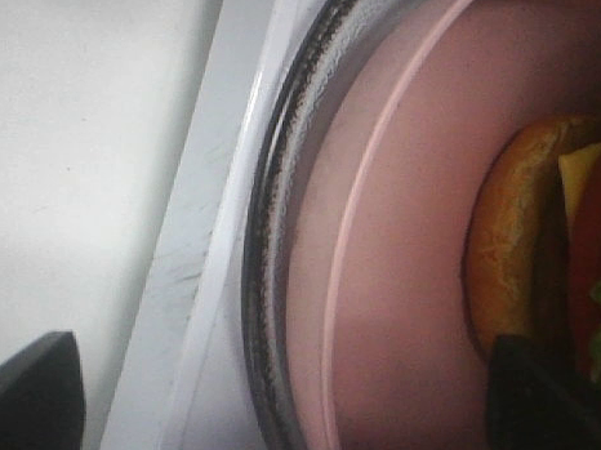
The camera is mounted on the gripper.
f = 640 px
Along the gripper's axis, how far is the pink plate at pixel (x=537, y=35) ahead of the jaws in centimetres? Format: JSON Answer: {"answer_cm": 13.4}
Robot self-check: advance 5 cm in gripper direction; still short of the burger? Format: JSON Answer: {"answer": true}
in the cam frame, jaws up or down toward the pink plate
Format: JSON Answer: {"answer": "up"}
